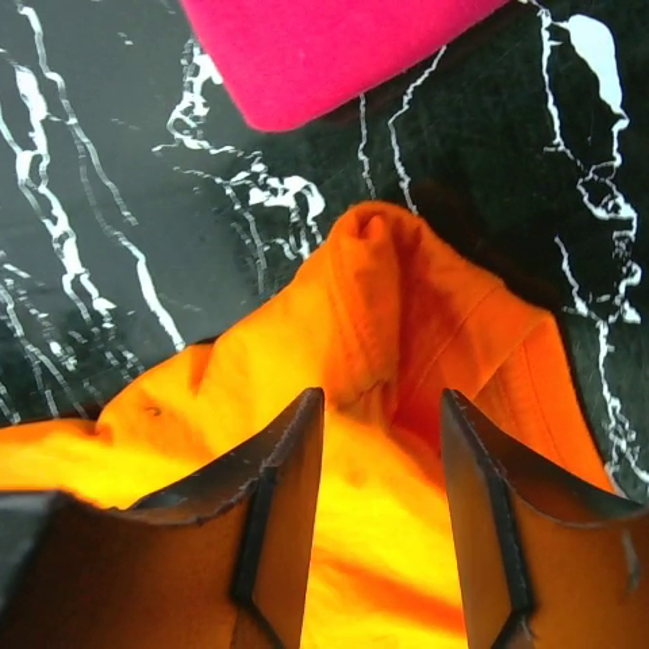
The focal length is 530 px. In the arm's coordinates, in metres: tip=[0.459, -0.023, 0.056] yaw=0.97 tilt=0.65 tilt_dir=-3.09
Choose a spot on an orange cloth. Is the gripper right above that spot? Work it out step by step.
Orange cloth: at (386, 321)
Where the gripper would land: (421, 358)
Offset right in the image ≈ -0.010 m
Offset up in the image ≈ 0.014 m
Image right, in the arm's axes = (cos(yaw), sin(yaw)) = (cos(0.97), sin(0.97)) = (0.565, 0.825)
Image up, in the arm's axes = (-sin(yaw), cos(yaw)) = (-0.825, 0.565)
Move = offset right × image right + offset up × image up = -0.010 × (0.565, 0.825) + 0.014 × (-0.825, 0.565) = (-0.017, 0.000) m
Goal = tip + move = (0.459, -0.023) + (-0.017, 0.000) = (0.442, -0.023) m
Distance to move = √((-0.017)² + 0.000²) = 0.017 m
Lined up (within 0.02 m)? 0.017 < 0.02, so yes
